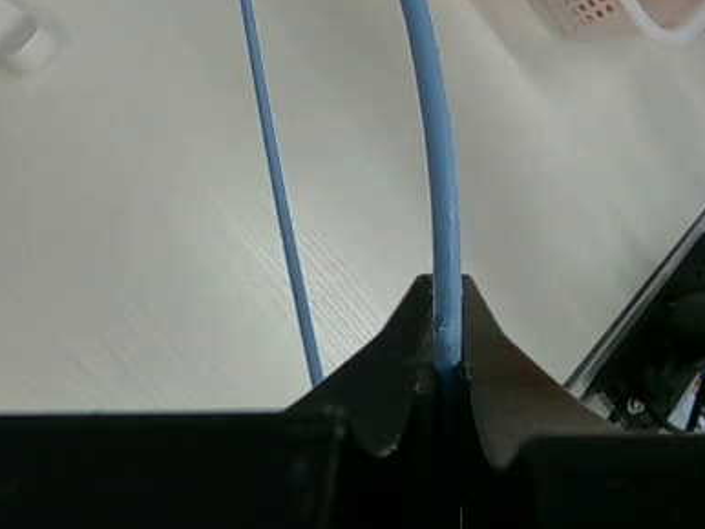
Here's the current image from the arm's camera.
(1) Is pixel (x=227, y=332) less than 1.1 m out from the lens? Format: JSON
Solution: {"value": true}
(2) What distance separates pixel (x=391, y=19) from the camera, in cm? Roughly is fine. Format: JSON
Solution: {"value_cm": 51}
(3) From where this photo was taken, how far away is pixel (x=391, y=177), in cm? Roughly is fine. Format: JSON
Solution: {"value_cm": 49}
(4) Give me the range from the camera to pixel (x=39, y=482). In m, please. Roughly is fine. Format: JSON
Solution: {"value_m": 0.04}
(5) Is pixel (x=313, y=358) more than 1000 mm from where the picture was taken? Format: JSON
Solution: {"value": false}
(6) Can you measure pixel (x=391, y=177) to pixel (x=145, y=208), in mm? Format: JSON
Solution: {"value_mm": 163}
